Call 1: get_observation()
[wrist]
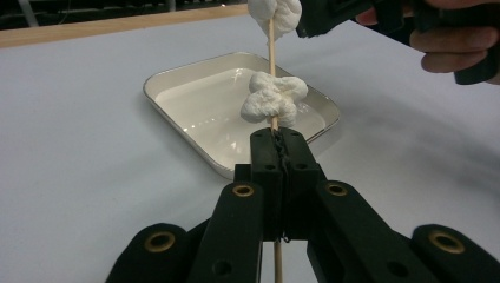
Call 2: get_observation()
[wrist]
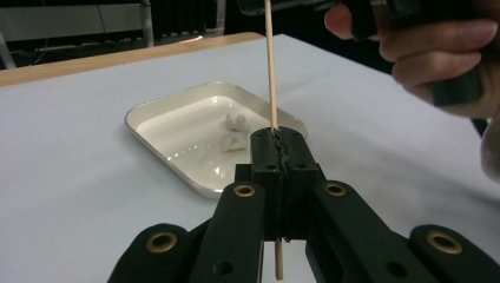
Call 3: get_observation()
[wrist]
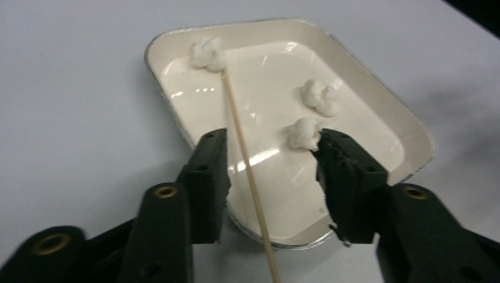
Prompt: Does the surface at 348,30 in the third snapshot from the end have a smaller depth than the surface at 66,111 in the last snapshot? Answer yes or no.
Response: no

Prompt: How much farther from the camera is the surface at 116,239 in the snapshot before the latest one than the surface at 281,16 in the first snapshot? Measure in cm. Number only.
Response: 3.2

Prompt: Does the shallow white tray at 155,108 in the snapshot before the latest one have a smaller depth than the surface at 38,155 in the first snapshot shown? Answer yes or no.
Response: no

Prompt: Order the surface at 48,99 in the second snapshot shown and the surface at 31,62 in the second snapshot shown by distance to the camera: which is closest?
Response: surface at 48,99 in the second snapshot shown

